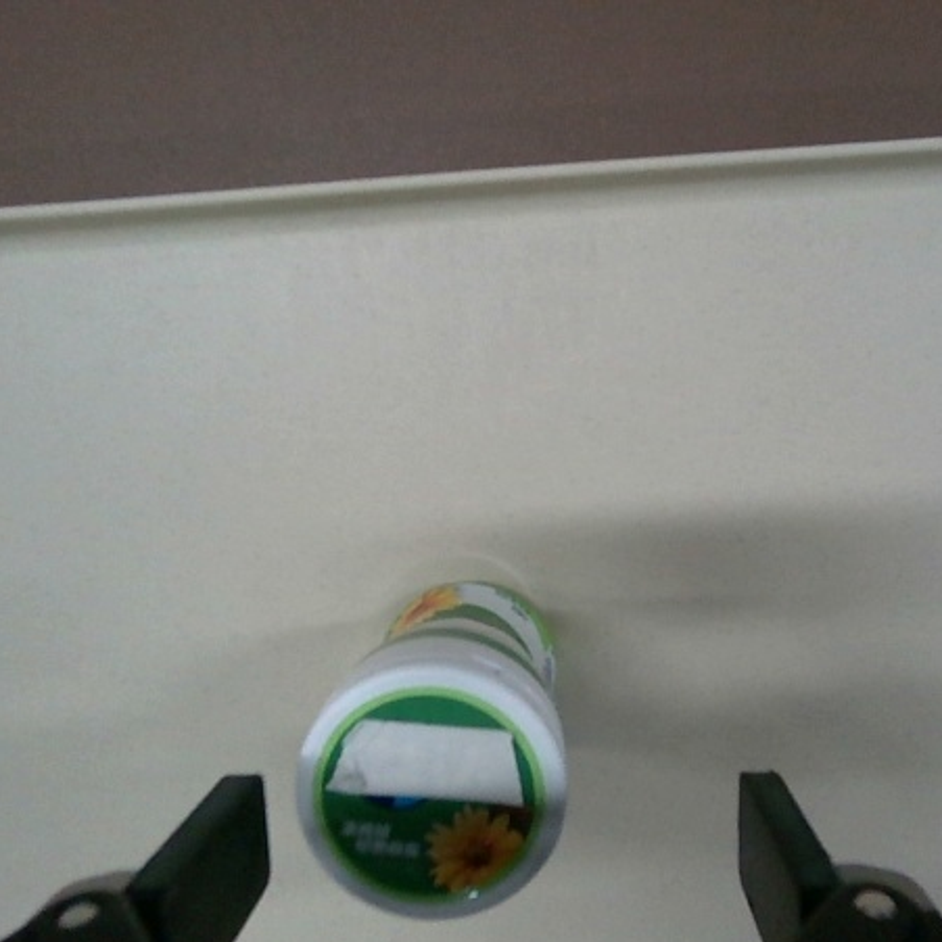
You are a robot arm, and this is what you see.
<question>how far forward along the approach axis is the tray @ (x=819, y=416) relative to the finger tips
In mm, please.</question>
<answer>90 mm.</answer>
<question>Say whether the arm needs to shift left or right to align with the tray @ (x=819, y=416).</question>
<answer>Right.</answer>
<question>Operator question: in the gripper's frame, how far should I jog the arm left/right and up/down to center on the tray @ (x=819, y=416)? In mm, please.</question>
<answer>Right by 86 mm and up by 68 mm.</answer>
